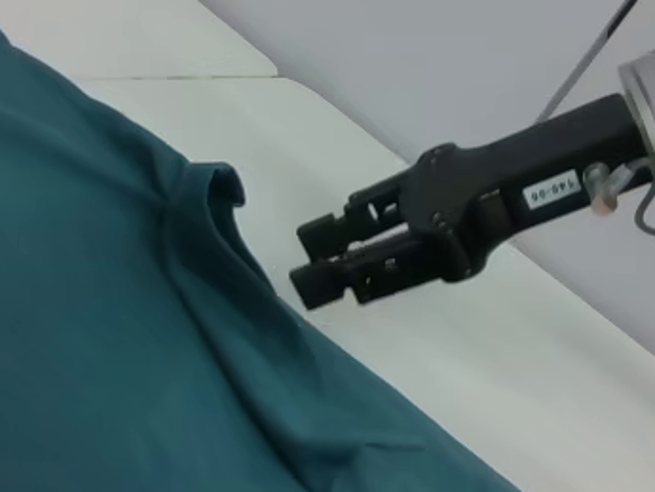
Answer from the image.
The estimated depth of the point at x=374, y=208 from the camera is 55.2 centimetres.
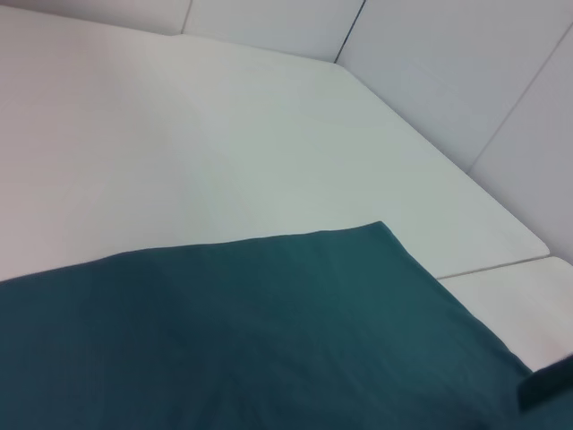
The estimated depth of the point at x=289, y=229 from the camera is 59.7 centimetres.
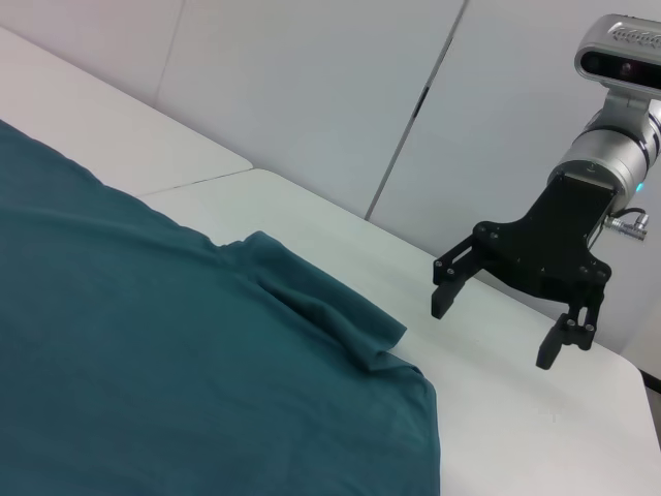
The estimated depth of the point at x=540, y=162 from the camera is 78.7 centimetres.
